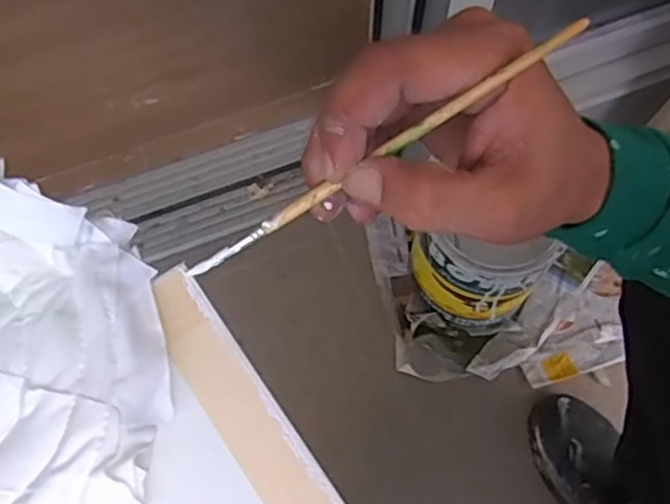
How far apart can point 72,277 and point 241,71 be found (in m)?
0.843

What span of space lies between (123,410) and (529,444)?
2.273ft

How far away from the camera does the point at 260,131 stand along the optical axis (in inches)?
38.44

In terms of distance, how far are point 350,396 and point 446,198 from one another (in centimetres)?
67.1

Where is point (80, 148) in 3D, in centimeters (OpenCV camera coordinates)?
(-37.8, -15.3, 98.8)

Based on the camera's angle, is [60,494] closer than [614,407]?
Yes

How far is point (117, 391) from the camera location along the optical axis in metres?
0.255

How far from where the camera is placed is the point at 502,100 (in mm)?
236

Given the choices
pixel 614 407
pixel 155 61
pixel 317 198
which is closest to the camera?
pixel 317 198

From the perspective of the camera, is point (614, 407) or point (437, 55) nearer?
point (437, 55)

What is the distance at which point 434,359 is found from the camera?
87.4 centimetres

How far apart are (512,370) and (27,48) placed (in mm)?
878

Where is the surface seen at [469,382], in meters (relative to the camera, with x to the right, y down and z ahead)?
(0.176, 0.170, 0.871)

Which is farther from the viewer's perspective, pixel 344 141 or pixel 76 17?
pixel 76 17

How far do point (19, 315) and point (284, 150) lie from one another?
0.714 meters

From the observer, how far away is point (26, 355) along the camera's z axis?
0.846ft

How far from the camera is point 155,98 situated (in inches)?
40.10

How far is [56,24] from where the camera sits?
1.060m

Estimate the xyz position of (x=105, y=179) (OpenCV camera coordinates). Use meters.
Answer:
(-0.327, -0.104, 0.951)

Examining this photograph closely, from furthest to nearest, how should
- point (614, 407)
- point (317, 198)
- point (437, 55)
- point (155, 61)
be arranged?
point (155, 61) → point (614, 407) → point (317, 198) → point (437, 55)

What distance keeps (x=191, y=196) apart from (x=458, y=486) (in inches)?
20.72

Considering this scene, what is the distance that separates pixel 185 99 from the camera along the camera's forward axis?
3.375 ft

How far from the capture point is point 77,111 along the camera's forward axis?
1.005 m
